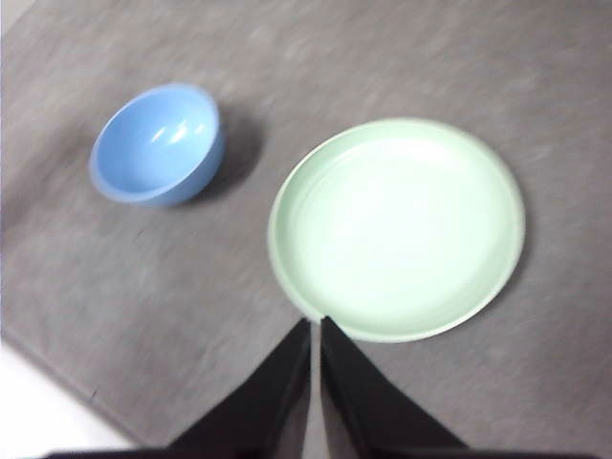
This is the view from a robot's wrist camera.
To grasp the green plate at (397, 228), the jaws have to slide right.
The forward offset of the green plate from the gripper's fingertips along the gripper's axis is twenty-four centimetres.
